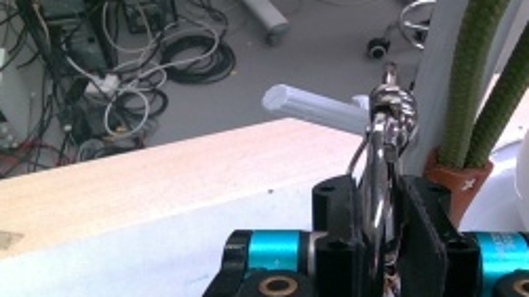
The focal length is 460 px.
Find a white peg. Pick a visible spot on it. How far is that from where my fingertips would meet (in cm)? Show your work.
Where the fingertips would meet: pixel (375, 219), depth ≈ 11.2 cm
White peg: pixel (308, 108), depth ≈ 11.0 cm
Forward = object depth - fingertip depth = 11.0 - 11.2 = -0.2 cm
Right of the fingertips ≈ -1.6 cm
Down from the fingertips ≈ -2.7 cm
Straight-line distance = sqrt(forward^2 + right^2 + down^2) = sqrt((-0.2)^2 + (-1.6)^2 + (-2.7)^2) = 3.1 cm
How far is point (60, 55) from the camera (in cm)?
121.7
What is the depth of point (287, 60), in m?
1.427
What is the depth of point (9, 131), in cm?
109.2
